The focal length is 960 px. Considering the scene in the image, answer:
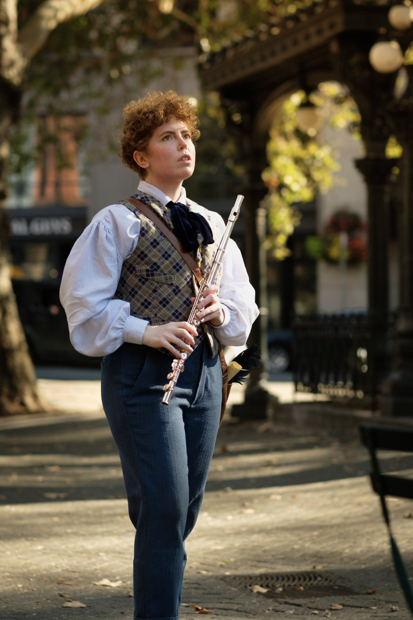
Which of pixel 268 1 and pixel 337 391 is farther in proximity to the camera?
pixel 268 1

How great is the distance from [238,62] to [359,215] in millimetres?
18658

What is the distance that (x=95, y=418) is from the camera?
39.7 feet

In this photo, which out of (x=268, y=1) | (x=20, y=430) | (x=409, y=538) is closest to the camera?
(x=409, y=538)

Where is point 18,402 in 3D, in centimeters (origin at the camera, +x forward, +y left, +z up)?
(1246, 246, -121)

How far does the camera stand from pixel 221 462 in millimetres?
8837

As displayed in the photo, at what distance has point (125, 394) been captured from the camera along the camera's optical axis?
330 centimetres

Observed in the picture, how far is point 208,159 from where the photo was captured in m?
31.3

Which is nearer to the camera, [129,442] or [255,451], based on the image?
[129,442]

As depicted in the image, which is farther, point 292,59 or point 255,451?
point 292,59

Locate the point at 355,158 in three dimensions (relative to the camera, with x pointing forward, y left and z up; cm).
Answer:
(1175, -182, 185)

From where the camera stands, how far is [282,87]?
1203cm

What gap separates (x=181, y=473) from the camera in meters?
3.26

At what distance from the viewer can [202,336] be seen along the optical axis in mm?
3412

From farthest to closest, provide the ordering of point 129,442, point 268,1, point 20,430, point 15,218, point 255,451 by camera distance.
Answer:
point 15,218, point 268,1, point 20,430, point 255,451, point 129,442

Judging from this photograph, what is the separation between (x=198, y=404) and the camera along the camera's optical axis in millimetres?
3400

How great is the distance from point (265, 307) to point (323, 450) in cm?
275

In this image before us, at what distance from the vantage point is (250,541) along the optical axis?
5.83m

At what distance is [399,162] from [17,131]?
10.9m

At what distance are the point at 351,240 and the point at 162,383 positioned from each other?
88.8 feet

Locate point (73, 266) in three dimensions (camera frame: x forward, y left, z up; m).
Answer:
(3.32, 0.46, 0.15)

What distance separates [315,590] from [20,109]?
10.1 metres

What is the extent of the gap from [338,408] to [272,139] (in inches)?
307
